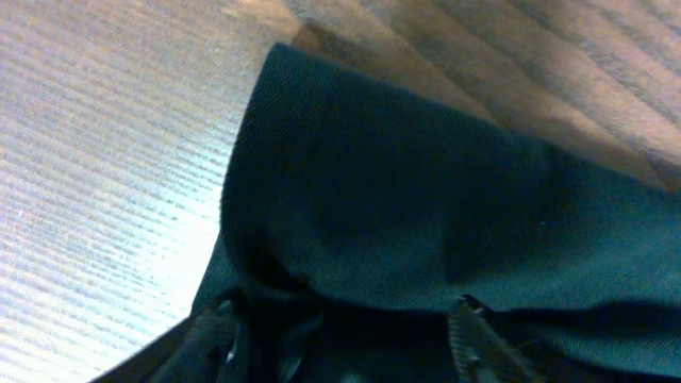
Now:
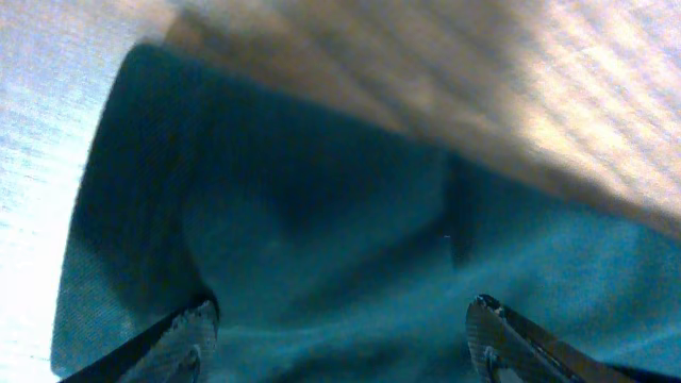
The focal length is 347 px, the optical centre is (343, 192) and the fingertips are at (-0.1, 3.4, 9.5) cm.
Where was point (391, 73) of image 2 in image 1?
[481, 71]
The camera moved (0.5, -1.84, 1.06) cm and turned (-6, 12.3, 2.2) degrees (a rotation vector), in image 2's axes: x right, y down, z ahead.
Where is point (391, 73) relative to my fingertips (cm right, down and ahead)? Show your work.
In image 1: (481, 71)
Lens distortion: small
With the camera's turn undone = (481, 71) rotated by (6, -12.3, -2.2) degrees = (399, 33)
Disparity in y = 33 - 73 = -40 px
Pixels from centre = 33 - 192 = -159 px
Depth = (focal length × move down - pixels from centre × move ahead) / disparity = (347 × (-1.84) - (-159) × 1.06) / (-40) = (-638.48 - (-168.54)) / (-40) = -469.94 / (-40) = 11.7 cm
Right of the camera = (x - centre x) × depth / focal length = (391 - 343) × 11.7 / 347 = 1.6 cm
Down from the camera = (y - centre y) × depth / focal length = (73 - 192) × 11.7 / 347 = -4.0 cm
From the fingertips = (right, down, depth) - fingertips = (1.6, -4.0, 11.7) - (-0.1, 3.4, 9.5) = (1.7, -7.4, 2.2) cm
If I closed now, would that point be between the fingertips? no
